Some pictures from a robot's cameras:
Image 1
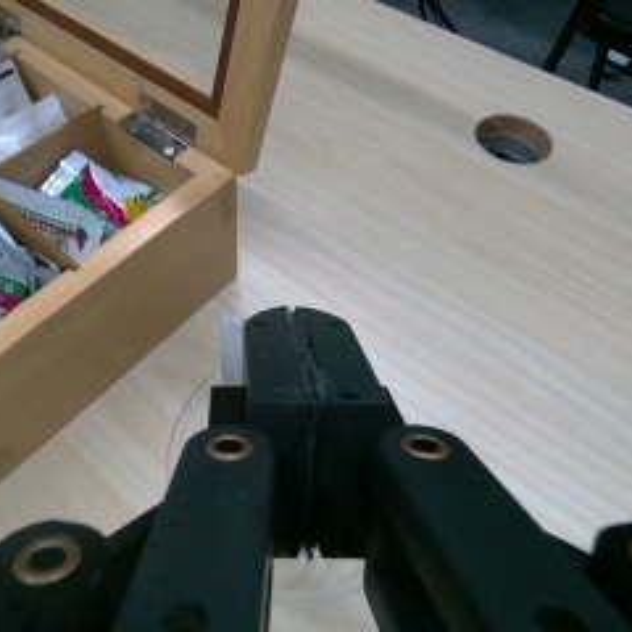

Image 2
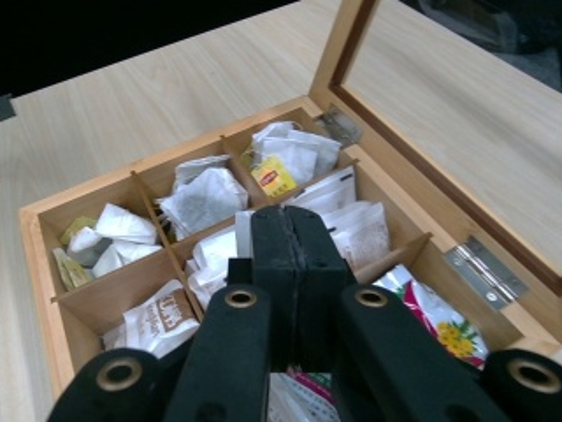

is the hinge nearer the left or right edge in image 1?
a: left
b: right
a
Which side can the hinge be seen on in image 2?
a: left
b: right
b
